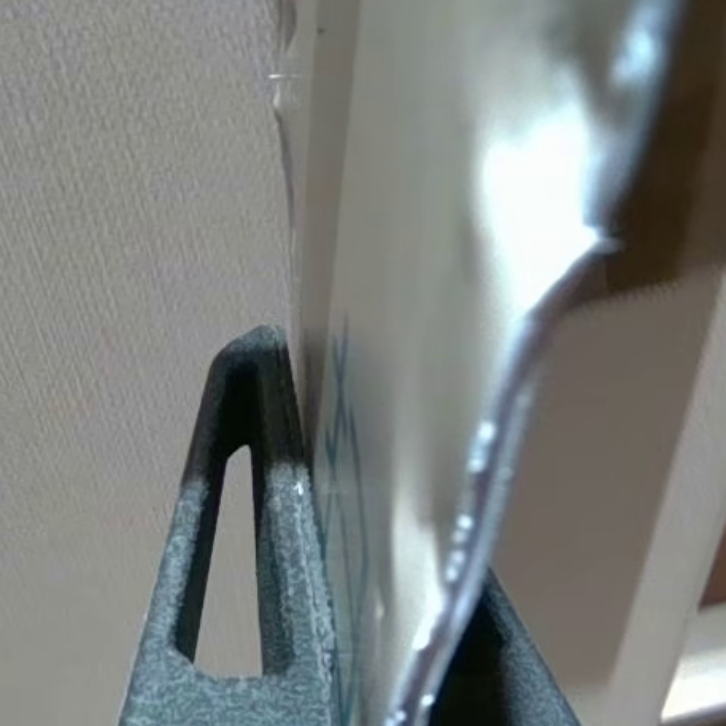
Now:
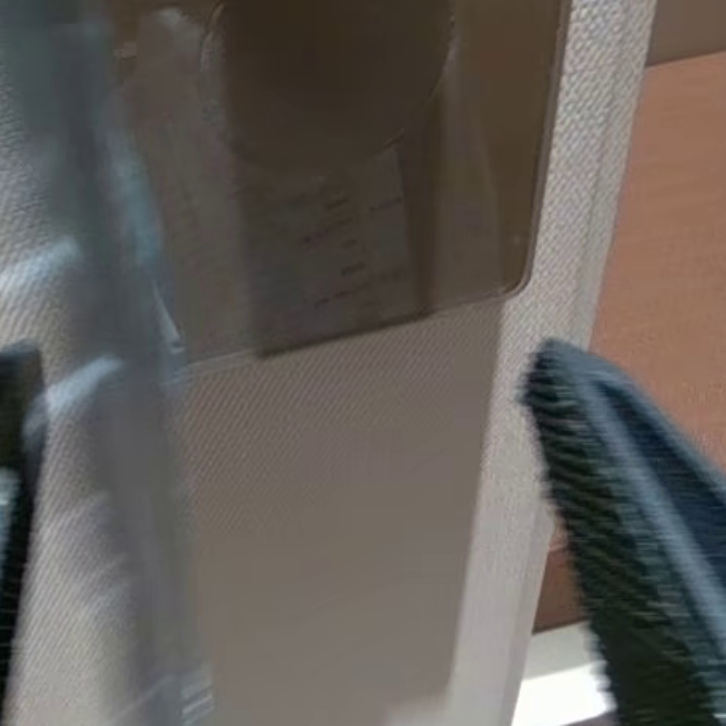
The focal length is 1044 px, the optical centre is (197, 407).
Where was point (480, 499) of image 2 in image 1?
[675, 474]
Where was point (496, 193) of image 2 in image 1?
out of view
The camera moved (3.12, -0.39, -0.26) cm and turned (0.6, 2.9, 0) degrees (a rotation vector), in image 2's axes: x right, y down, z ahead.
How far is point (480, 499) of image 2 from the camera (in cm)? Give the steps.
Same point in image 1: (675, 474)
Lens distortion: small
With the camera's turn undone = (675, 474) rotated by (-0.6, -2.9, 0) degrees = (613, 483)
Parallax in x = 613 - 480 = 133 px
Pixels from centre = 613 - 197 = 416 px
Depth = (focal length * move right - pixels from centre * move ahead) / parallax = (1044 * 3.12 - 416 * (-0.26)) / 133 = (3257.28 - (-108.16)) / 133 = 3365.44 / 133 = 25.3 cm
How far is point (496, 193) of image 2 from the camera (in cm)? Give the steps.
Same point in image 1: out of view, so can't triangulate
Estimated depth ~ 16.7 cm
